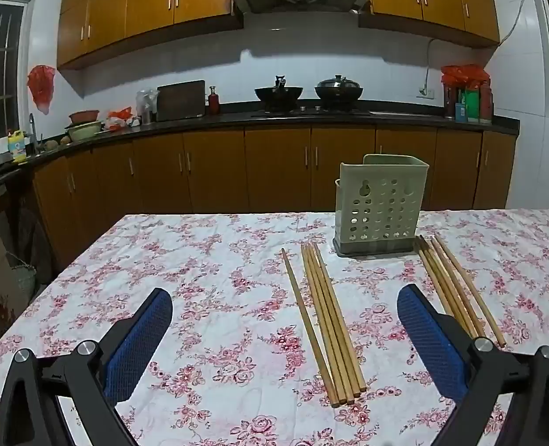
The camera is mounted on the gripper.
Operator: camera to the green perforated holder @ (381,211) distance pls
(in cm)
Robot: 38 cm.
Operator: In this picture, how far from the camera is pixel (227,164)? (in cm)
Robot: 158 cm.
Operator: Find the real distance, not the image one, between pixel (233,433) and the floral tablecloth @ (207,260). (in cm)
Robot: 28 cm.
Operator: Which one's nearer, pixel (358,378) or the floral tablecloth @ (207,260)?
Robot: Pixel (358,378).
